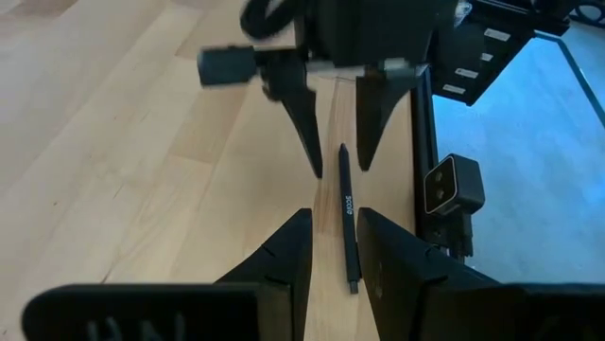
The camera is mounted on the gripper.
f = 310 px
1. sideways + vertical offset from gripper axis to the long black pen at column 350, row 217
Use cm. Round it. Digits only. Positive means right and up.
3, -7
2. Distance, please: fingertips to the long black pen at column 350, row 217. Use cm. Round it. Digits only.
17
